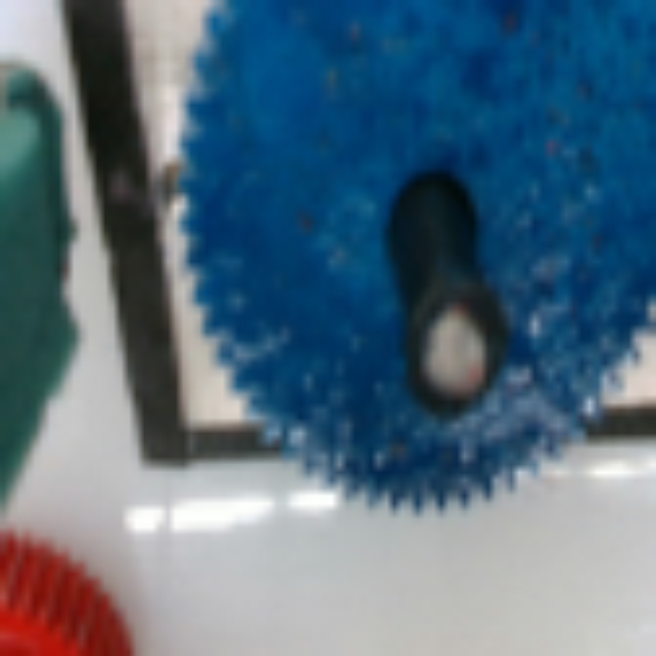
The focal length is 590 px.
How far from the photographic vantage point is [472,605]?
38.4 centimetres

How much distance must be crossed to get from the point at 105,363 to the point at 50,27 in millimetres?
217

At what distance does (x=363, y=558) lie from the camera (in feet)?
1.24

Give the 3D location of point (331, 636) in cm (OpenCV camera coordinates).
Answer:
(0.1, 22.1, 39.1)

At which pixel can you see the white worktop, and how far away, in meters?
(394, 566), 0.376 meters

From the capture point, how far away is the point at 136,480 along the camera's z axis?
37.4cm

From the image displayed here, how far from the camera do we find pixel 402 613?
38.7cm

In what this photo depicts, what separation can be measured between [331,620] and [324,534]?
7.1 cm

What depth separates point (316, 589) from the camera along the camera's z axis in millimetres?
381

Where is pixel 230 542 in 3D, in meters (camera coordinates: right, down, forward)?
(-0.068, 0.144, 0.379)

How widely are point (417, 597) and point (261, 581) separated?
0.11 meters

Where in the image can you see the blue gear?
(394,246)

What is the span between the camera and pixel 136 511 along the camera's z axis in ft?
1.24

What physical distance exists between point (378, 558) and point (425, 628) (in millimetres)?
74

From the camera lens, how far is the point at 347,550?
1.234 ft

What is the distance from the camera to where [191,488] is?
1.222 feet
